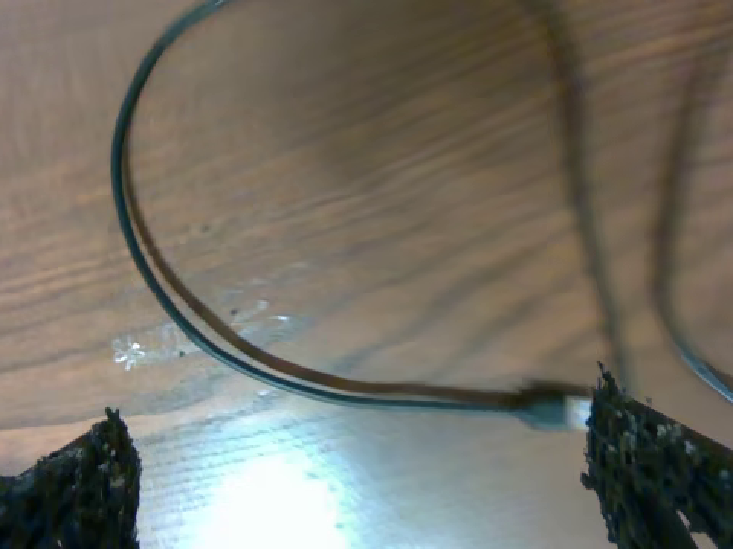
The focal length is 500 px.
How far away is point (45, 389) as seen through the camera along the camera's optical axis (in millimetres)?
223

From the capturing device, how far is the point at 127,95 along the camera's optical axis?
21.4cm

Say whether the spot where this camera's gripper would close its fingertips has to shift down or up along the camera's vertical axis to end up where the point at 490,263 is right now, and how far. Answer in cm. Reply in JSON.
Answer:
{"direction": "up", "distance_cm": 3.9}

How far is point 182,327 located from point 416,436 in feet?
0.376

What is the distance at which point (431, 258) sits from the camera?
214 mm

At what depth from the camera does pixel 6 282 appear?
22.1 cm

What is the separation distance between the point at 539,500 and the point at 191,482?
0.155 meters

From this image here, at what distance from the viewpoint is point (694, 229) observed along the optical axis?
8.26 inches

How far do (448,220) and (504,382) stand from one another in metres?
0.074

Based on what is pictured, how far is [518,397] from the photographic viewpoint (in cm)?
21.6

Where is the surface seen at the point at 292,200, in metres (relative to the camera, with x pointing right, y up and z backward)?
(-0.032, 0.032, -0.214)

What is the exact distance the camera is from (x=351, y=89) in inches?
8.29

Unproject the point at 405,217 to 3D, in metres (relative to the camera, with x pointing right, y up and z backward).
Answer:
(0.016, 0.024, -0.213)

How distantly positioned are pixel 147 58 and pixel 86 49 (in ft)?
0.093

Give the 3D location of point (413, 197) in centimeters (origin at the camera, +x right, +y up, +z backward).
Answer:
(2.0, 3.3, -21.3)

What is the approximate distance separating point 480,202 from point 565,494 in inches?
5.20

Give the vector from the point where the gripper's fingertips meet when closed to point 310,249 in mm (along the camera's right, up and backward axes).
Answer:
(-20, 45, -120)

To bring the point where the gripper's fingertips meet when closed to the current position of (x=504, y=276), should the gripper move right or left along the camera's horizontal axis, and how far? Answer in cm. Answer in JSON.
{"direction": "right", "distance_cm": 6.3}

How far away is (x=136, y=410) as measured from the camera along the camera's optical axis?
0.222 meters

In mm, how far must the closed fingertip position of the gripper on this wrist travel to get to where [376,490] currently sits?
140

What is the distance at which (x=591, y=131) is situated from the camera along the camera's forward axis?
0.685 feet

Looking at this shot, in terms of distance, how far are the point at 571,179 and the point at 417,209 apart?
0.215 feet
